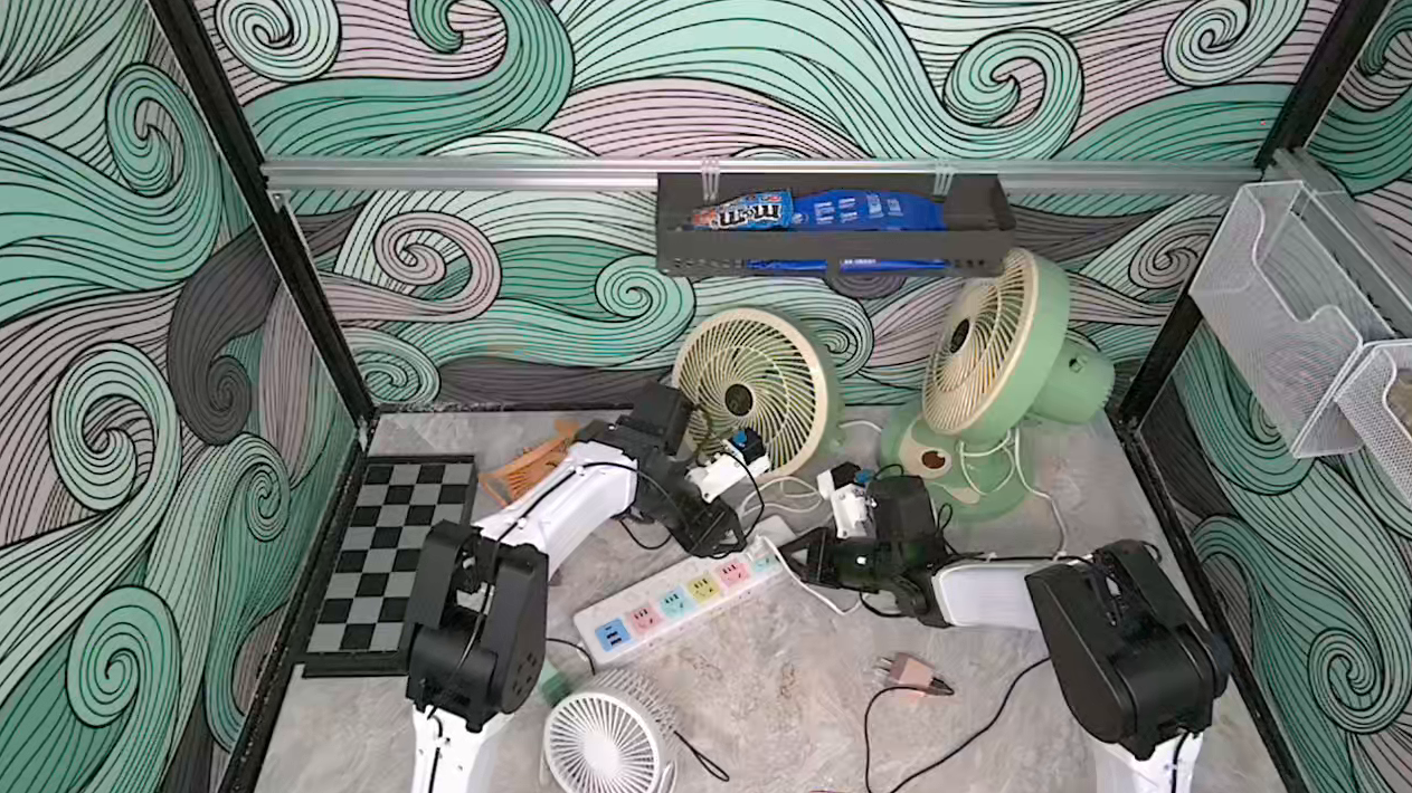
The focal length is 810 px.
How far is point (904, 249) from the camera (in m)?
0.917
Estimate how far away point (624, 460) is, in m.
0.732
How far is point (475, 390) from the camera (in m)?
1.252
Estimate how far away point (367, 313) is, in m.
1.149
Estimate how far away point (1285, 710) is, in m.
0.955
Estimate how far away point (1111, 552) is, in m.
0.602
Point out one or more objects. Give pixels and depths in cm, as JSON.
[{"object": "small white desk fan", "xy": [607, 742], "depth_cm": 79.8}, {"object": "black cable white fan", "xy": [608, 737], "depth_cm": 79.6}]
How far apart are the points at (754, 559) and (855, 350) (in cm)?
38.2
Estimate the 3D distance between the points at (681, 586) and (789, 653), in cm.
15.4
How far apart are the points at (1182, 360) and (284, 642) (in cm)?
128.0
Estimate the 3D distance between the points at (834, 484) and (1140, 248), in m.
0.532
